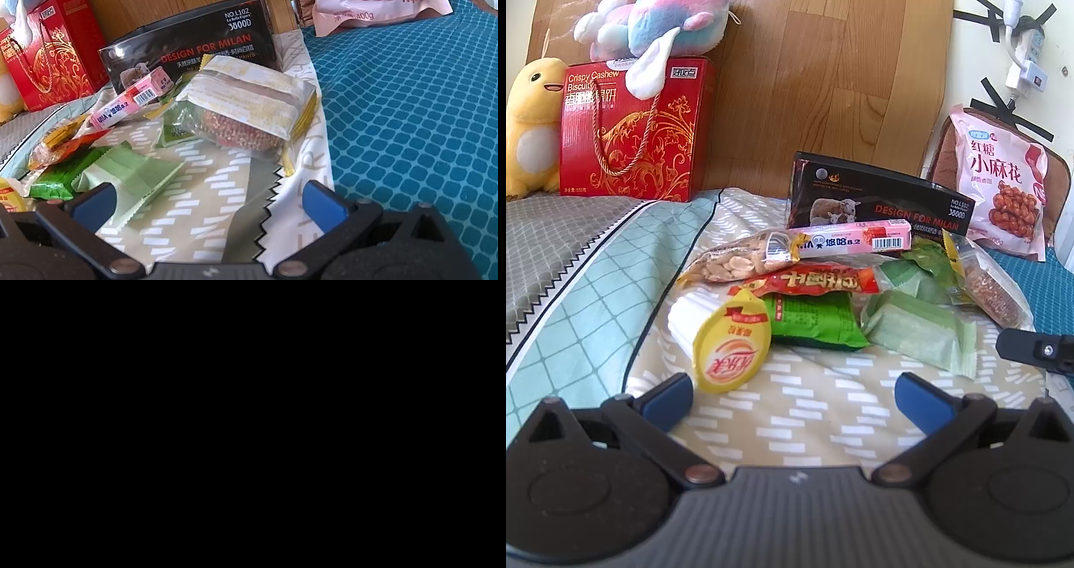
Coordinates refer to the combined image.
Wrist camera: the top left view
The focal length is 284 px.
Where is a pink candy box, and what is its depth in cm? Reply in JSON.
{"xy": [132, 102], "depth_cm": 27.1}
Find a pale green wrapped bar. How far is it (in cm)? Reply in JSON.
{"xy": [136, 177], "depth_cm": 18.2}
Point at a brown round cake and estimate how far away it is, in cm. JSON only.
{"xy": [246, 117], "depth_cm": 17.2}
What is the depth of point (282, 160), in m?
0.174
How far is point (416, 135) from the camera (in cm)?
14.5
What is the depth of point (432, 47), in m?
0.215
